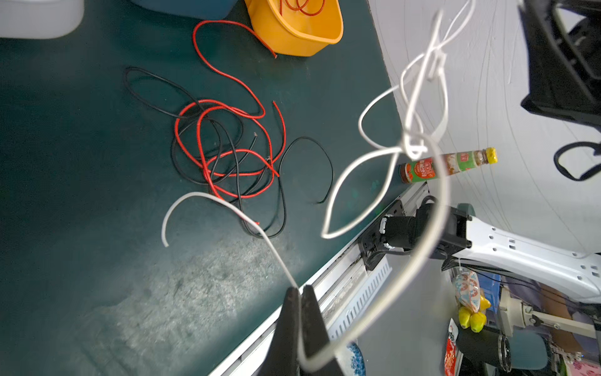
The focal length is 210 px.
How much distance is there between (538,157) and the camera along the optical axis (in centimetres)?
48.3

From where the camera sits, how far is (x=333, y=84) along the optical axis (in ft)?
1.44

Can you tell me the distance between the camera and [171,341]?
0.21 meters

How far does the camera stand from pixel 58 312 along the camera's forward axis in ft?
0.56

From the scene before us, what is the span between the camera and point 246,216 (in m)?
0.28

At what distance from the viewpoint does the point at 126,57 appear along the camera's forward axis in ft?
0.73

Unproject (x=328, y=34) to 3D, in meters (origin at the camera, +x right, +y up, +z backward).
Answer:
(0.058, 0.246, -0.382)

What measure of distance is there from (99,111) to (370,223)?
1.504 ft

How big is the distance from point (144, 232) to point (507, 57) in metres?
0.74

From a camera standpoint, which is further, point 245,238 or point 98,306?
point 245,238

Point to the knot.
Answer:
(413, 149)

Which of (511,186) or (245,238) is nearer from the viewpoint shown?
(245,238)

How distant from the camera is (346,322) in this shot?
0.37 meters

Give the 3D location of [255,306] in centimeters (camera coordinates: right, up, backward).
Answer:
(-5.4, -15.4, -27.6)

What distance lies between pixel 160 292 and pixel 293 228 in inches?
7.05

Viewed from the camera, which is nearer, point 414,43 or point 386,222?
point 386,222

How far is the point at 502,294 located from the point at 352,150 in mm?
1147

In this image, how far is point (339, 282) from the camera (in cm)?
37.9
